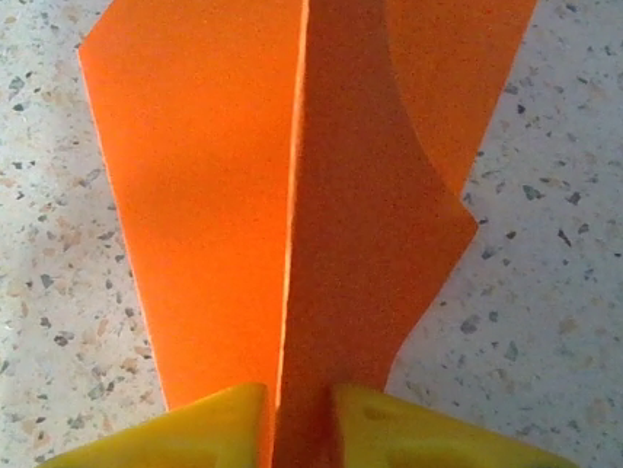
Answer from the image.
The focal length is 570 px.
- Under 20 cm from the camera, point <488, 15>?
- yes
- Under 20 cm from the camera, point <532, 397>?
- yes
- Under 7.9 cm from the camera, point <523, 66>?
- no
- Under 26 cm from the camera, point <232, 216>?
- yes
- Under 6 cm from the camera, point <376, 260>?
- no
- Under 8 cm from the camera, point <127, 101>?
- no
